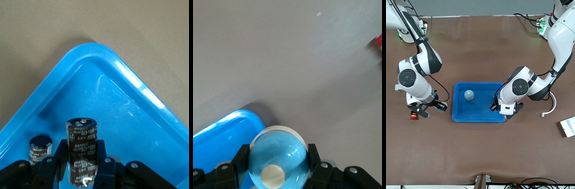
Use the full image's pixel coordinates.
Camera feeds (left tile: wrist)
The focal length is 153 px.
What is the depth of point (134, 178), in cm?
10.1
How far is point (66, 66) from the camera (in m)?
0.16
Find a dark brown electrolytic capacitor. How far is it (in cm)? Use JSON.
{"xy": [81, 146], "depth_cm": 13.3}
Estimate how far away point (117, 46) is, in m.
0.19
